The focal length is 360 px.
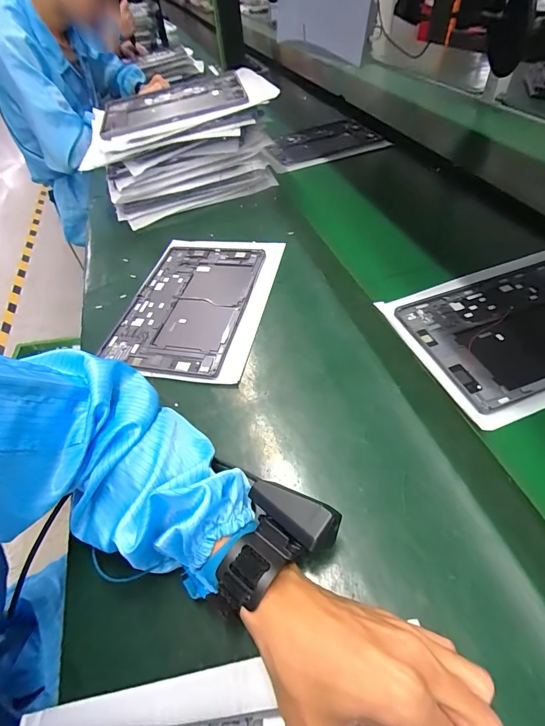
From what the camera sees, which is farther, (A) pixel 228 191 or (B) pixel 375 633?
(A) pixel 228 191

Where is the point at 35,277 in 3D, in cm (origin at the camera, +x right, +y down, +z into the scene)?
(-151.7, -55.2, 228.7)

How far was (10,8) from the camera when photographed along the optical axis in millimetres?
884

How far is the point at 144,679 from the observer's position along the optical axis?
252 millimetres

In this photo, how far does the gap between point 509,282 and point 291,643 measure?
489mm

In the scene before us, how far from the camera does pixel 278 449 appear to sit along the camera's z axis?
358mm

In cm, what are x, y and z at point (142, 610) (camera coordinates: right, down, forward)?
(-10.2, 19.4, 27.9)

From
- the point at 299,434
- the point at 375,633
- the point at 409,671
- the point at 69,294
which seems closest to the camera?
the point at 409,671

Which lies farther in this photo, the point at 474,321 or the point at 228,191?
the point at 228,191

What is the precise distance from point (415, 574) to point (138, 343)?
1.288 ft

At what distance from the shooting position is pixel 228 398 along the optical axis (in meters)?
0.398

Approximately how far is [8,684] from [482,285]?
68.2 cm

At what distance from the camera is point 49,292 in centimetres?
231.9

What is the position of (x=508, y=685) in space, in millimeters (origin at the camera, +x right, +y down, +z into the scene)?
(152, 209, 230)

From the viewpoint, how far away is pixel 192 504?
254mm

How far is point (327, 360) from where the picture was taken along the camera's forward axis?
1.362ft

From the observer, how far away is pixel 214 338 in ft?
1.495

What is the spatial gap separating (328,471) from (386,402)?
9.6 cm

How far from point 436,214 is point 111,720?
924mm

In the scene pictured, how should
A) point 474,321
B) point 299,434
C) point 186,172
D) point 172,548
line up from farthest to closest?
point 186,172, point 474,321, point 299,434, point 172,548

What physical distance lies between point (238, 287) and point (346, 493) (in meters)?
0.324

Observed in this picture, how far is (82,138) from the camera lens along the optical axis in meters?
0.960

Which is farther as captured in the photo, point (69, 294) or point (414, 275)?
point (69, 294)
